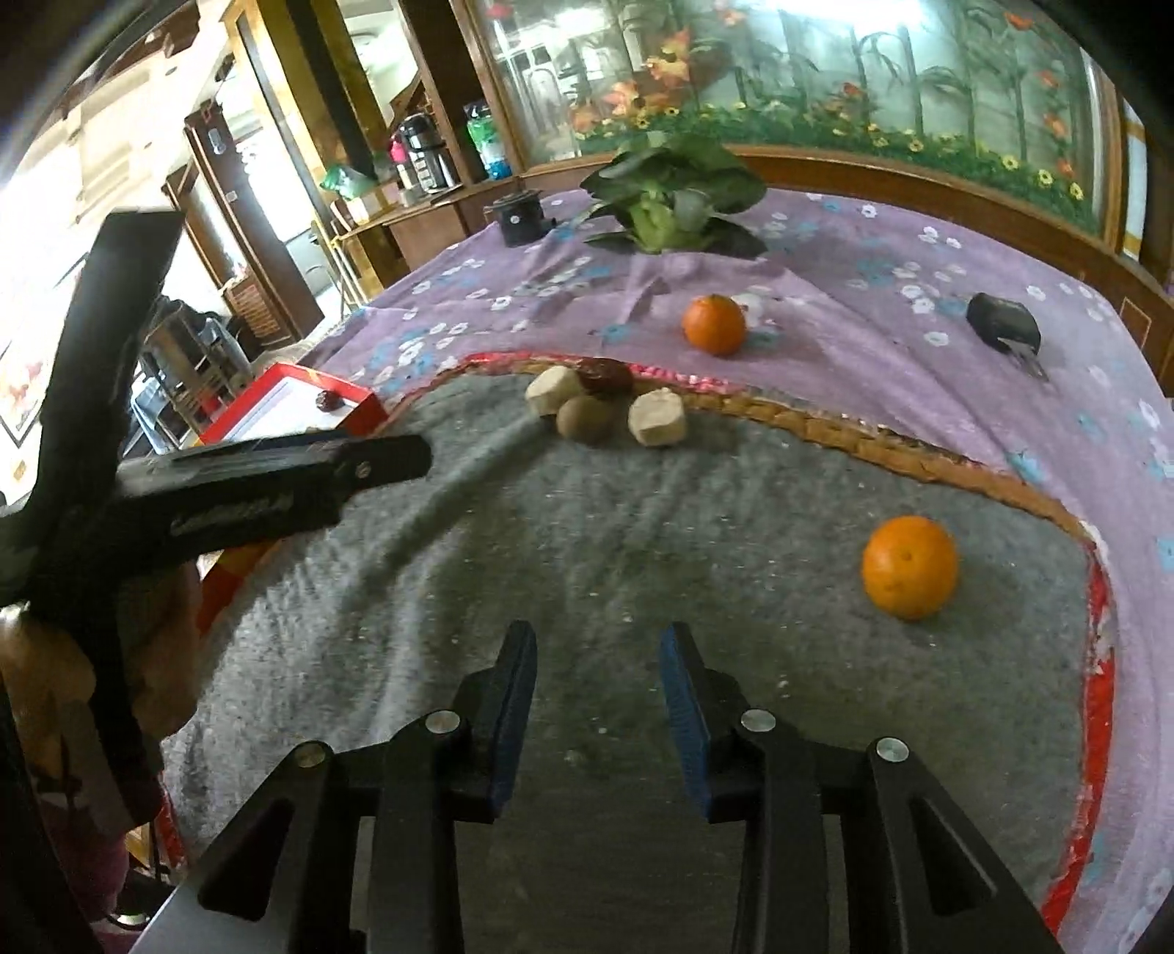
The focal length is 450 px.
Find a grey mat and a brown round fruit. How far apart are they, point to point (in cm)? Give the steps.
Grey mat: pixel (660, 529), depth ≈ 17.3 cm
Brown round fruit: pixel (584, 419), depth ≈ 19.7 cm
Gap across the image ≈ 5.7 cm
Depth gap = 19.7 - 17.3 = 2.4 cm
Distance = √(gap across the image² + depth gap²) = √(5.7² + 2.4²) = 6.2 cm
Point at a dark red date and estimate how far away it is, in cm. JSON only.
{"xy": [605, 376], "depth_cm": 20.9}
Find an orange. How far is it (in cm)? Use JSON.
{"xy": [910, 566], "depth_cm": 11.2}
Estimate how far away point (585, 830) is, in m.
0.113
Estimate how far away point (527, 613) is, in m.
0.165
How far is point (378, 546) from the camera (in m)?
0.202
